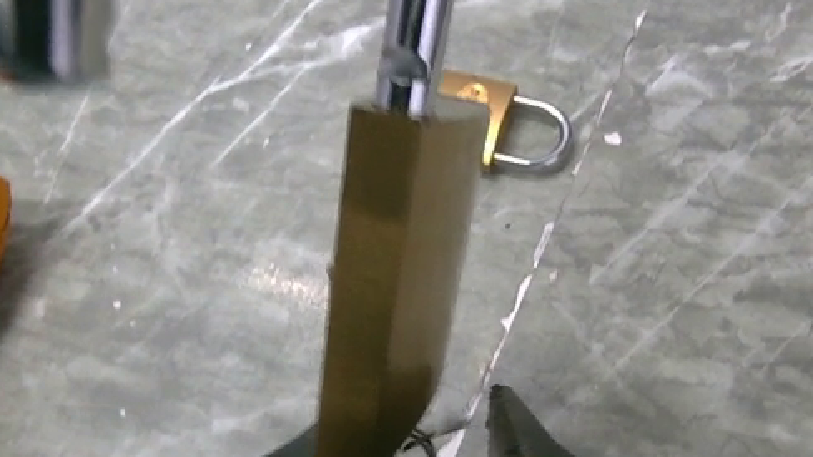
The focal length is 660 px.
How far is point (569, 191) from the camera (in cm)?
25.3
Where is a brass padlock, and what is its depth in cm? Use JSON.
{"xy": [504, 97], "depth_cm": 25.3}
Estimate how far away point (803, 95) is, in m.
0.25
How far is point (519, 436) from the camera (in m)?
0.11
